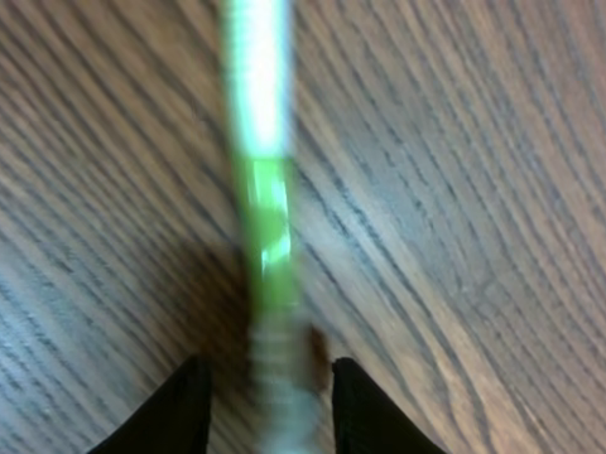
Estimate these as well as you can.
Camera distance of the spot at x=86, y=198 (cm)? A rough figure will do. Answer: 8 cm.
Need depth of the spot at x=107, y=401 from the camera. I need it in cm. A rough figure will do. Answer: 9 cm.
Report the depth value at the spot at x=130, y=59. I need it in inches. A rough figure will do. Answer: 3 in.
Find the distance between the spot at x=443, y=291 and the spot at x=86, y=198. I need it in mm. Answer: 88 mm.
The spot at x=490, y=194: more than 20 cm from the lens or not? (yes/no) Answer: No.
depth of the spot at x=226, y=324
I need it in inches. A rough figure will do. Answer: 4 in.
